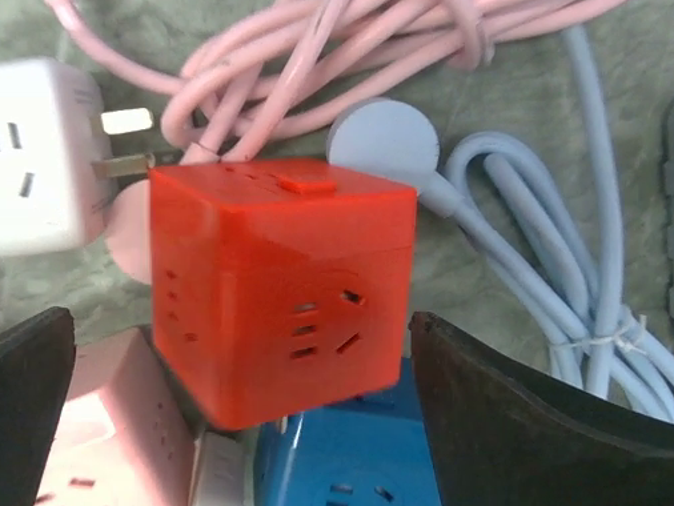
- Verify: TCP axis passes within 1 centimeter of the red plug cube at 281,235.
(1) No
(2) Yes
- (1)
